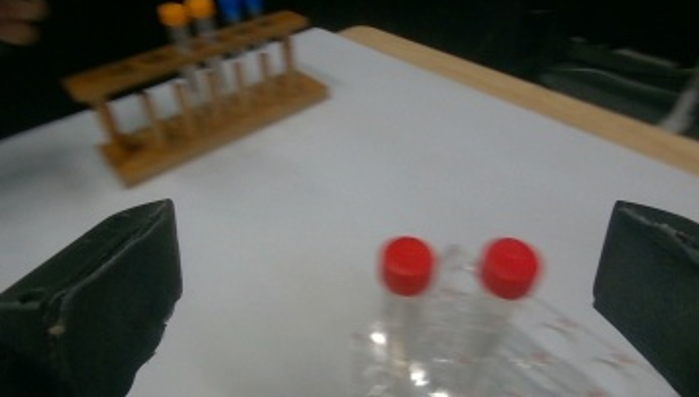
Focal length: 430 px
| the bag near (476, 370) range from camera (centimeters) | 18.2 |
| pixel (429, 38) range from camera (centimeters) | 163.5 |
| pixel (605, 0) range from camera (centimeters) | 188.4 |
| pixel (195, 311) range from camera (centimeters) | 28.4 |
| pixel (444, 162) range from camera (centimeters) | 40.0 |
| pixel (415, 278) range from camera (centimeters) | 15.0 |
